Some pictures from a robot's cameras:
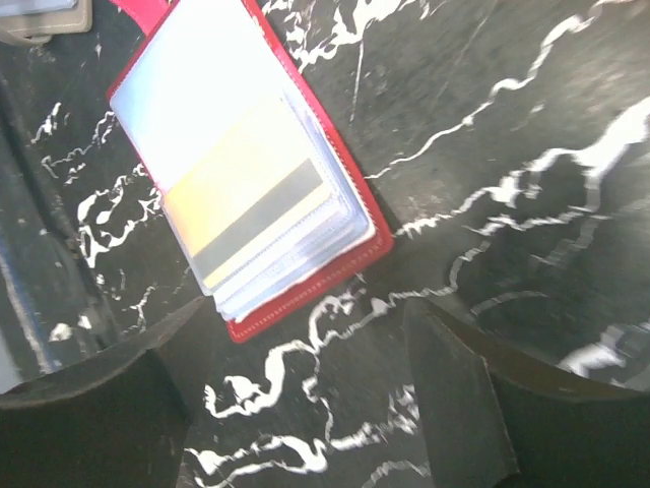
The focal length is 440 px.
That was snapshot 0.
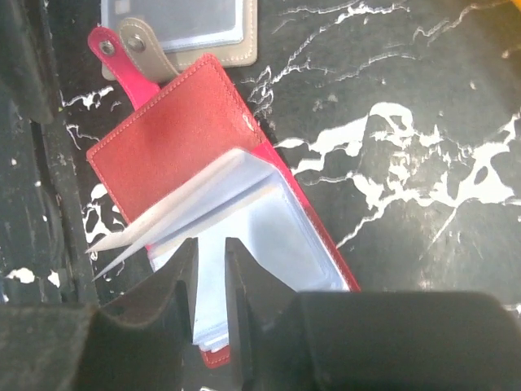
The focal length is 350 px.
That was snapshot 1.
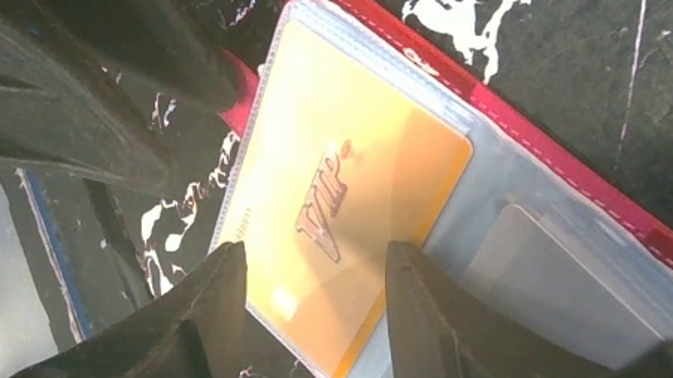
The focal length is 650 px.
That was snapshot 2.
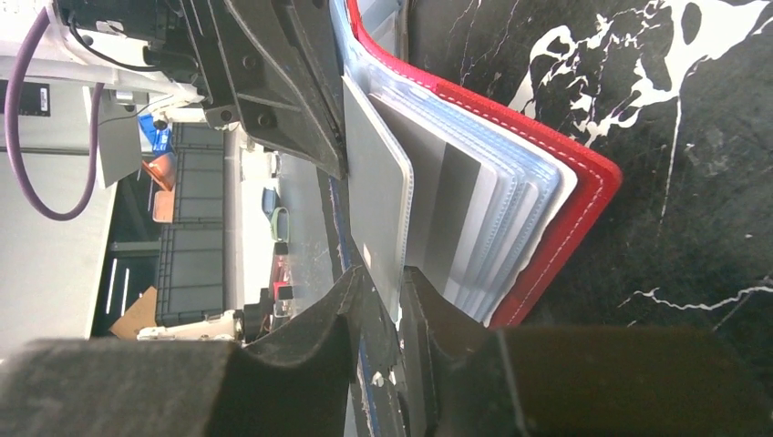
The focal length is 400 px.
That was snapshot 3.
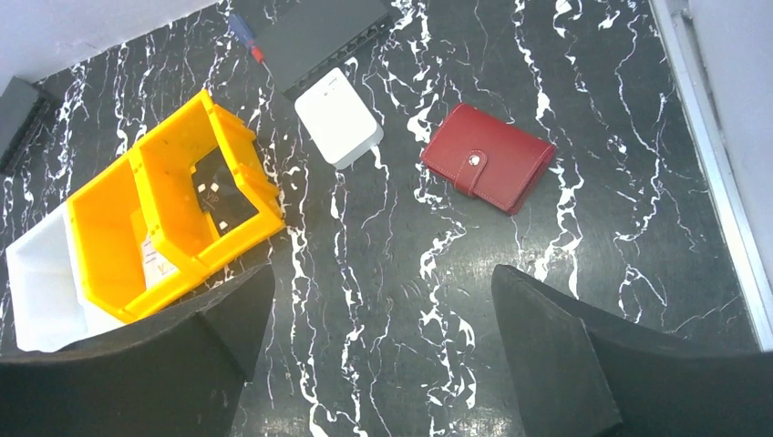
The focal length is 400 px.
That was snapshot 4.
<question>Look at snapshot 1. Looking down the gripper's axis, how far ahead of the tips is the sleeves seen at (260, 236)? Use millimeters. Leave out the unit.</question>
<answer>26</answer>
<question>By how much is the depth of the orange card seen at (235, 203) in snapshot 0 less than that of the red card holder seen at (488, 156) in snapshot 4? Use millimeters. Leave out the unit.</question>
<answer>167</answer>
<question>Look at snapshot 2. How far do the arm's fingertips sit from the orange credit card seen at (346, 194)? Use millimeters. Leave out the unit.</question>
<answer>18</answer>
